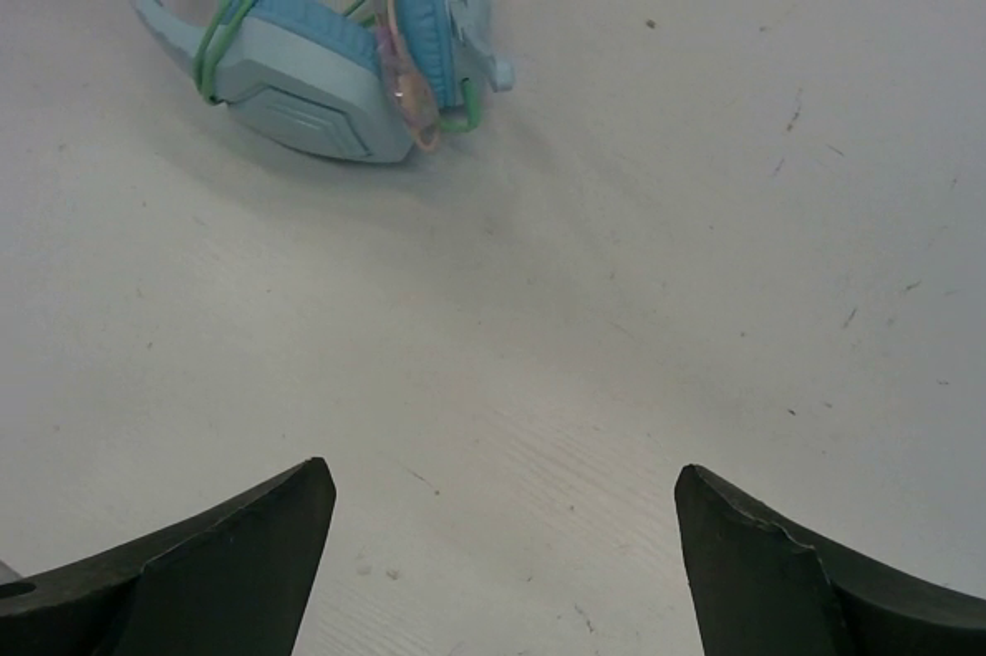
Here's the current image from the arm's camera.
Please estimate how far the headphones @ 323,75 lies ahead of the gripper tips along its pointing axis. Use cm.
Approximately 24.1 cm.
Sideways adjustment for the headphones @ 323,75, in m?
Left: 0.096 m.
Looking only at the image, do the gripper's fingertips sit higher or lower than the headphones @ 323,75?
Lower.
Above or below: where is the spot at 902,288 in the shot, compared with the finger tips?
Above.
